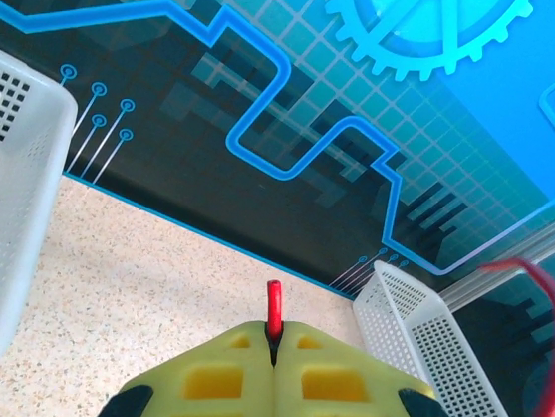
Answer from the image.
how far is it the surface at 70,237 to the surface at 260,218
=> approx. 29.8 cm
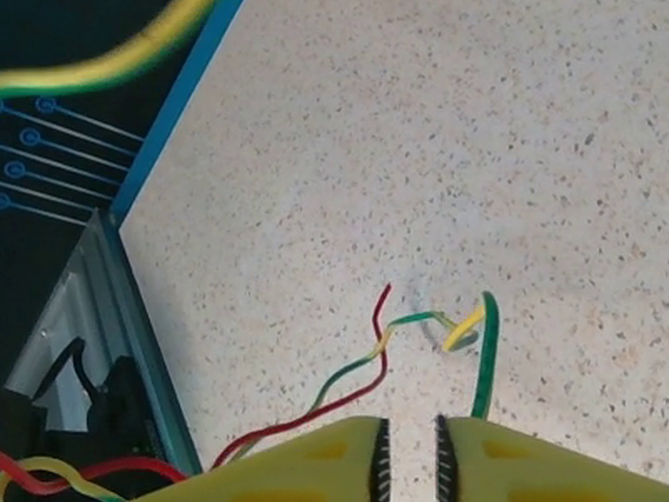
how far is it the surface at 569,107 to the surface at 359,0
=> approx. 20.3 cm
